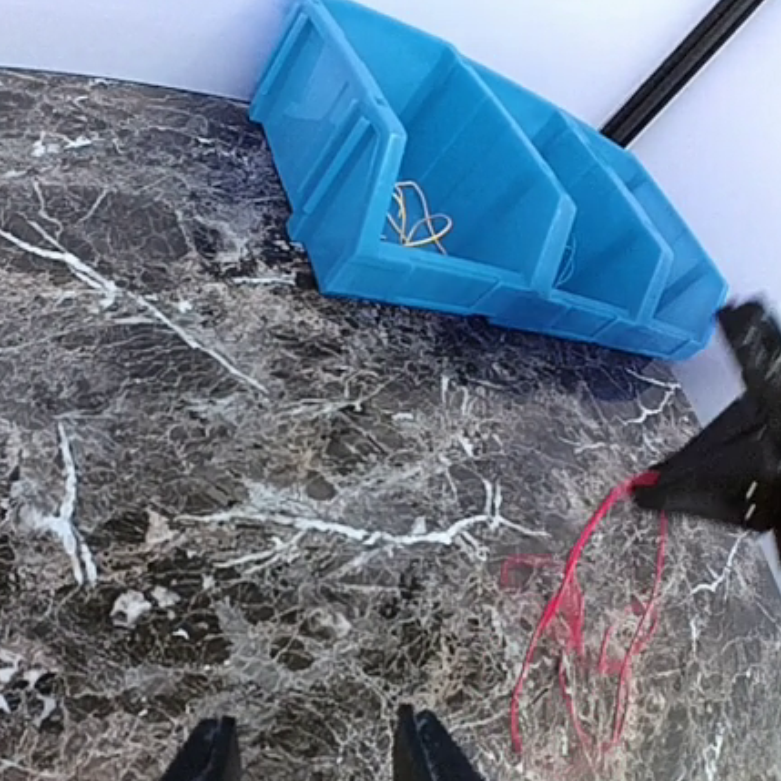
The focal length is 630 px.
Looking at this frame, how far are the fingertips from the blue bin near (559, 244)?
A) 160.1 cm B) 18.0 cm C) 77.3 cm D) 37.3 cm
D) 37.3 cm
